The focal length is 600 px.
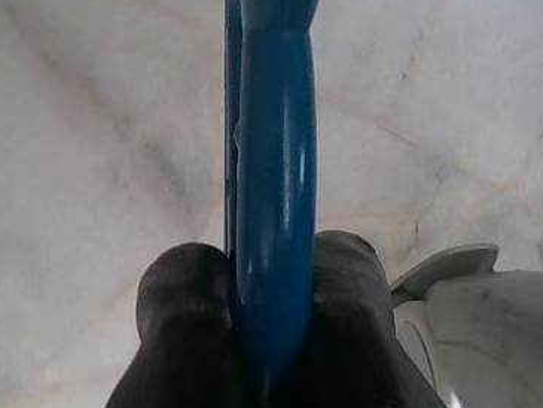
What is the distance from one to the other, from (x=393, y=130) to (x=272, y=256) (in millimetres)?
541

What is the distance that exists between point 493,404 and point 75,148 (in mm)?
469

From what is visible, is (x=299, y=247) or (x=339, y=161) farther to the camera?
(x=339, y=161)

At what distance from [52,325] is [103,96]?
0.778ft

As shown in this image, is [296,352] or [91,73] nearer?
[296,352]

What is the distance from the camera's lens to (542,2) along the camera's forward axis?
602 millimetres

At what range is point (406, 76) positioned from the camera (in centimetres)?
59.3

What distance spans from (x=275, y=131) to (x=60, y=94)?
56.4 centimetres

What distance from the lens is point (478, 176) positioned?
60.0 cm

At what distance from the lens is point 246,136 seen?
6.8 centimetres

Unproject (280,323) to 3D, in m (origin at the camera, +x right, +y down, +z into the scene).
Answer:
(0.001, 0.014, 0.068)

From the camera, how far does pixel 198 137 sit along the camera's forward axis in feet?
1.920

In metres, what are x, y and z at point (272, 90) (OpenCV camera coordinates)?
(0.000, -0.012, 0.067)

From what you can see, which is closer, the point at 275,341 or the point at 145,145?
the point at 275,341

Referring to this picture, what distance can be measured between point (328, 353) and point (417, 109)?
21.80 inches

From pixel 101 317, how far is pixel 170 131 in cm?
20.0

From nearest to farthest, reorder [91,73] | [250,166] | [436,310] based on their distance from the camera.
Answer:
[250,166], [436,310], [91,73]

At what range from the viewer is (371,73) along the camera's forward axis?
0.592 meters

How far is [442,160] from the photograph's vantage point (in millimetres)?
594

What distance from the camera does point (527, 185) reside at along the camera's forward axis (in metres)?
0.606

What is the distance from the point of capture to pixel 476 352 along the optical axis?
25.9 cm

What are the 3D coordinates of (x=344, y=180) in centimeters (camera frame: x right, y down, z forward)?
(6.9, -2.1, 58.9)

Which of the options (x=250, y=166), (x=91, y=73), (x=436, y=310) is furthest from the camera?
(x=91, y=73)
